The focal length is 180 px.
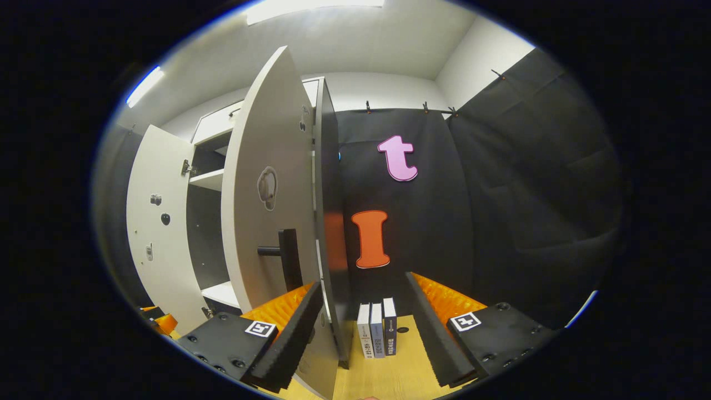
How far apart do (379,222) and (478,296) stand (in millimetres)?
745

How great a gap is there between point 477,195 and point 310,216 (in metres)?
0.826

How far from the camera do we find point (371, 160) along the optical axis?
33.14 inches

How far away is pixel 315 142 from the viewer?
38.5 centimetres

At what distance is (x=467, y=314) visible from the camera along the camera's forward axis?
2.47 inches

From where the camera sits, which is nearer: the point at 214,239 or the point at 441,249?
the point at 214,239

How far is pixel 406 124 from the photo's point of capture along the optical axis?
0.892 meters

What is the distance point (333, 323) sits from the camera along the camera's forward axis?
34.4cm

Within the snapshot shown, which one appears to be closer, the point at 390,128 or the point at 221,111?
the point at 221,111

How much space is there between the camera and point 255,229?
0.484ft

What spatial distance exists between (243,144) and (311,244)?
244 mm

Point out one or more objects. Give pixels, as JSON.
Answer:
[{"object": "wooden tabletop", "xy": [389, 372]}]

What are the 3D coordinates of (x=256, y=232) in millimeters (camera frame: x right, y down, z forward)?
(-95, 31, 149)

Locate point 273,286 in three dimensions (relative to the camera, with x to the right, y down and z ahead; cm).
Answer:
(-8.8, 10.0, 15.7)

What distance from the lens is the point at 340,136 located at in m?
0.881

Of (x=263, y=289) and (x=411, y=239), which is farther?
(x=411, y=239)

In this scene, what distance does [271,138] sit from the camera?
187mm

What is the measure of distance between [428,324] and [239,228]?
156 mm
